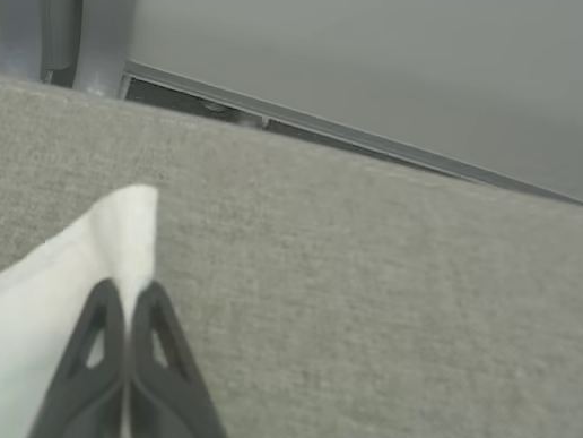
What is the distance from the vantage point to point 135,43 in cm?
44.1

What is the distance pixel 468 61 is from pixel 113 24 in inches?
9.98

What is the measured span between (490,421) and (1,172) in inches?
5.28

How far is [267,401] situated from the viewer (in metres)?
0.123

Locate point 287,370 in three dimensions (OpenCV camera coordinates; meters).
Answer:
(-0.001, 0.035, 0.130)

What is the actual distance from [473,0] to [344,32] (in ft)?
0.261

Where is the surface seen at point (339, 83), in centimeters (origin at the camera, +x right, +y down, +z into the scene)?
(3.3, -10.4, 46.3)

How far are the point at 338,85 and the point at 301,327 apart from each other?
35.4 centimetres

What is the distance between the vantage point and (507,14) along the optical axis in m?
0.402

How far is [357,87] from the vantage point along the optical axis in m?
0.466

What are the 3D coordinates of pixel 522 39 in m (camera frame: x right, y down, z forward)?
(0.143, -0.114, 0.416)

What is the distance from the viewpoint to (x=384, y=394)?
13.5 centimetres

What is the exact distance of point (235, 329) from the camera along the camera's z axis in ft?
0.429

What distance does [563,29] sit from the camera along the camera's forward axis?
40.9cm

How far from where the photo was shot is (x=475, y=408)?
0.142 m

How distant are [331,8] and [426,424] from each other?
0.329 m

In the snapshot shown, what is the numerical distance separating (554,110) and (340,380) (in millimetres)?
391

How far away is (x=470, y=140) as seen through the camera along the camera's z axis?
1.647ft
